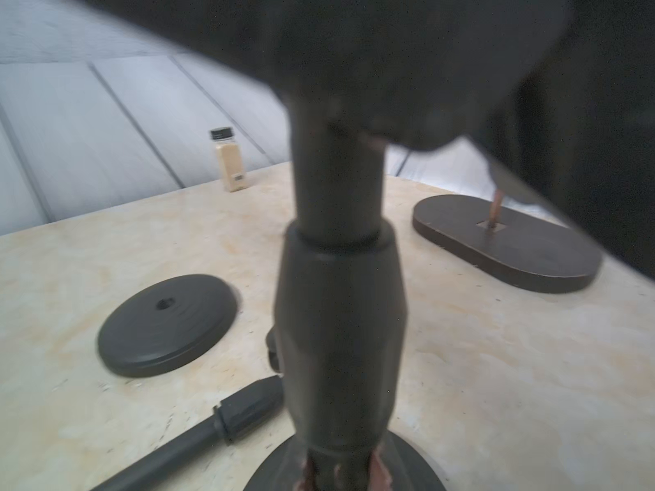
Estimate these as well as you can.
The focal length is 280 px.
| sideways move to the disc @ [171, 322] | Left by 15 centimetres. |
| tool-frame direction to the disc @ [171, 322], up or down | Down. |
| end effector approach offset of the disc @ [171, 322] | 12 centimetres. |
